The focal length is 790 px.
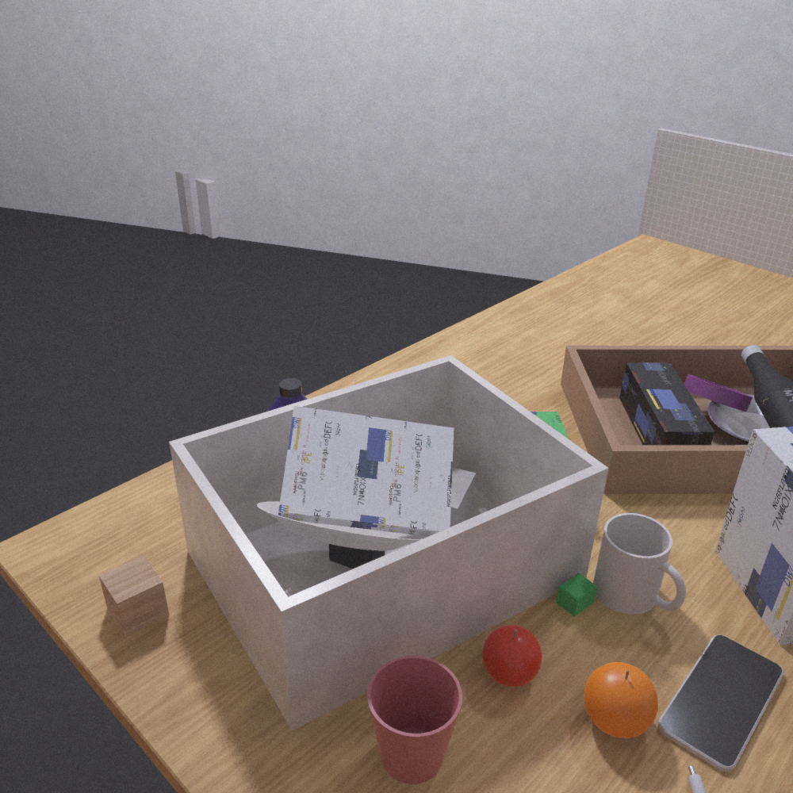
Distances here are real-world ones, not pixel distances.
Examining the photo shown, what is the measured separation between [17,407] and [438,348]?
1.646 metres

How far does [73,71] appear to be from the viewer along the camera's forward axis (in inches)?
140.37

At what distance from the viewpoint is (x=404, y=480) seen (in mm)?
880

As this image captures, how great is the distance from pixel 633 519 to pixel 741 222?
114.2cm

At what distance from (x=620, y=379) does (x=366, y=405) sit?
20.71 inches

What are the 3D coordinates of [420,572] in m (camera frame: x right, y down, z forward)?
(0.024, 0.175, 0.777)

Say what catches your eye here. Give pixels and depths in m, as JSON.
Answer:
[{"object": "box", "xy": [662, 407], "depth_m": 1.168}, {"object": "mug", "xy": [633, 572], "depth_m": 0.886}]

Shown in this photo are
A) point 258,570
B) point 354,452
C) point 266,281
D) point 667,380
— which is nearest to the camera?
point 258,570

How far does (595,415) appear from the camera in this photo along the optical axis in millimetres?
1145

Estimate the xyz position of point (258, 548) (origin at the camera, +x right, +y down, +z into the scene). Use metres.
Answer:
(-0.175, 0.193, 0.998)

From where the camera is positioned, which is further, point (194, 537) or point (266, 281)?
point (266, 281)

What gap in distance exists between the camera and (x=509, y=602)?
2.936ft

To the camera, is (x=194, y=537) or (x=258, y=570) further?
(x=194, y=537)

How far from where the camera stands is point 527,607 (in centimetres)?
92.3

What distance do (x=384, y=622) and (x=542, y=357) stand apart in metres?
0.771

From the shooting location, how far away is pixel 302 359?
9.122ft

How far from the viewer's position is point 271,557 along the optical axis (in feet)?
3.229

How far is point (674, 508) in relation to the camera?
108.2cm
